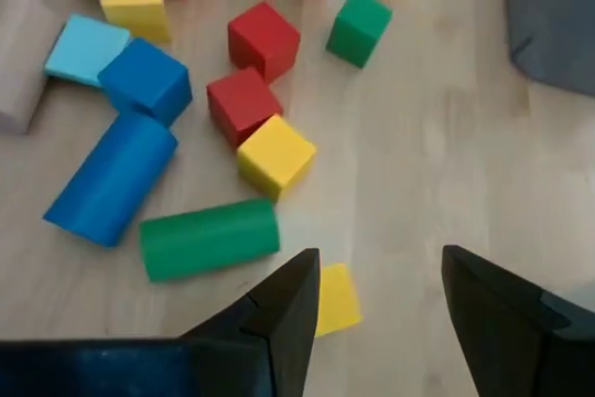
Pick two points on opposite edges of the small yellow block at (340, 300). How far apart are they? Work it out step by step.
Real size ≈ 3.1 cm
Endpoints: (338, 331), (343, 264)
Size in pixels = √((343 − 338)² + (331 − 264)²) = 67 px
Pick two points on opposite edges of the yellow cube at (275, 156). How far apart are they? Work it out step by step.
Real size ≈ 3.7 cm
Endpoints: (252, 183), (297, 132)
Size in pixels = √((297 − 252)² + (183 − 132)²) = 68 px
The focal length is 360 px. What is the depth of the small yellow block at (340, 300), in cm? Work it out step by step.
Distance = focal length × real size / size in pixels = 360 × 3.1 / 67 = 16.7 cm
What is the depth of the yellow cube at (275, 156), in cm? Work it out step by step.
Distance = focal length × real size / size in pixels = 360 × 3.7 / 68 = 19.6 cm
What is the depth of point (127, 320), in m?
0.17
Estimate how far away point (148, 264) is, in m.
0.15
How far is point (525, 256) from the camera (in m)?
0.24
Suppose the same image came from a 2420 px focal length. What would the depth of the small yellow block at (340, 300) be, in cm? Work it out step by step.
Distance = focal length × real size / size in pixels = 2420 × 3.1 / 67 = 112.0 cm
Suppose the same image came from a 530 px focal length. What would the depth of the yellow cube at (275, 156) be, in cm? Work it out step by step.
Distance = focal length × real size / size in pixels = 530 × 3.7 / 68 = 28.8 cm
